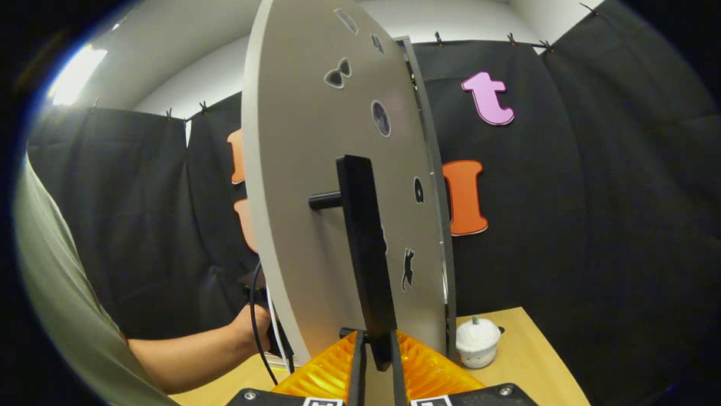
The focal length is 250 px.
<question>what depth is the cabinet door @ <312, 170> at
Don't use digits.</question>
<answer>Fourteen centimetres.</answer>
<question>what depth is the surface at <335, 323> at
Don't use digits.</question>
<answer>Thirteen centimetres.</answer>
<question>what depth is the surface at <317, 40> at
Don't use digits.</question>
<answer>Sixteen centimetres.</answer>
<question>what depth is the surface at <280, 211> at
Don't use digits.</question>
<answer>Eleven centimetres.</answer>
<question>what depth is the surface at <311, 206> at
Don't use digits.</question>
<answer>Thirteen centimetres.</answer>
